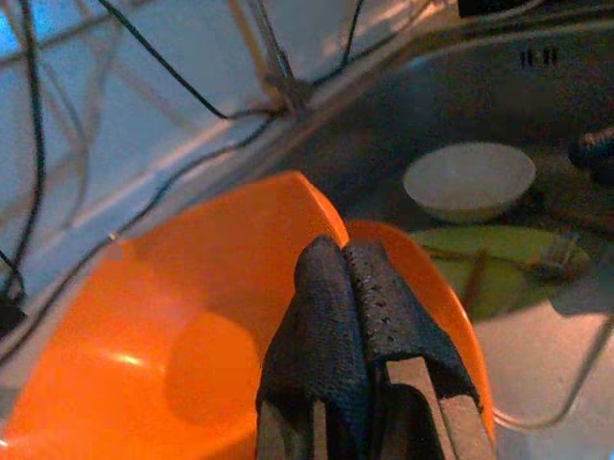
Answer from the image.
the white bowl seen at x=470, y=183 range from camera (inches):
20.2
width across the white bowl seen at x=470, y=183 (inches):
6.3
